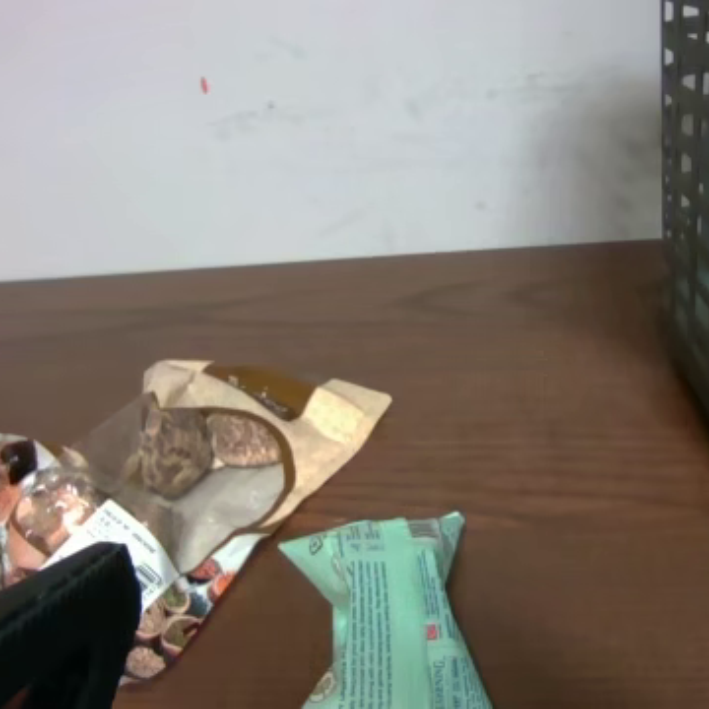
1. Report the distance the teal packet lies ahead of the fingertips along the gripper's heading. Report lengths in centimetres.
About 12 cm
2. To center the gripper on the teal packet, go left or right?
Left
